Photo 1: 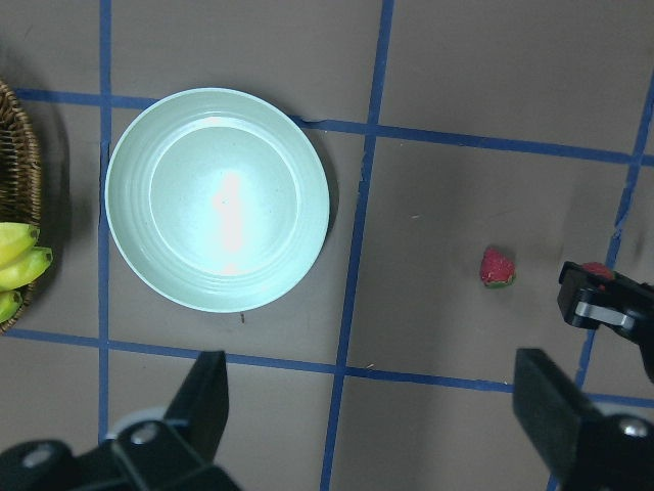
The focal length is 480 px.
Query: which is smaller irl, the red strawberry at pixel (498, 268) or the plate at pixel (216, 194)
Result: the red strawberry
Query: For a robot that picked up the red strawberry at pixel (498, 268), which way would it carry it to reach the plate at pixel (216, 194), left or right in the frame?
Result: left
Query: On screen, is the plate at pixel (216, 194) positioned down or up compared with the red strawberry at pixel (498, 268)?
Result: up
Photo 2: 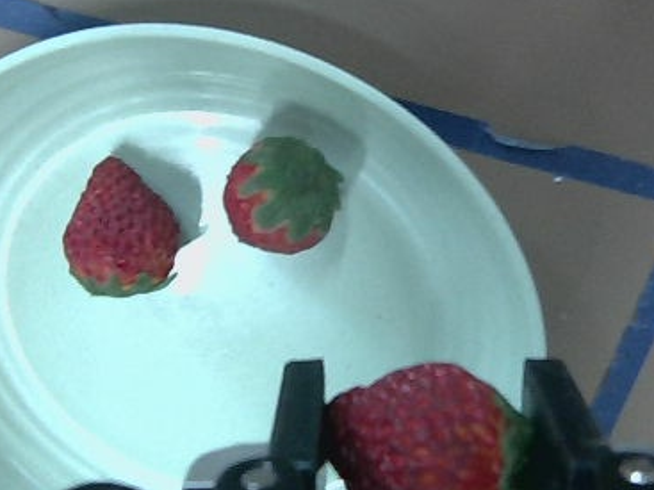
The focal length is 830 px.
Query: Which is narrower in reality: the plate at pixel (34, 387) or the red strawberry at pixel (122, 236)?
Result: the red strawberry
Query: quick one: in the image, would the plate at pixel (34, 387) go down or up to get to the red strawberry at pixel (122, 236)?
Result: up
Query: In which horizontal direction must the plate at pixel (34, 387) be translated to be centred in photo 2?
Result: right
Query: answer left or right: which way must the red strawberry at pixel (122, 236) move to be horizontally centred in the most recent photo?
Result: right
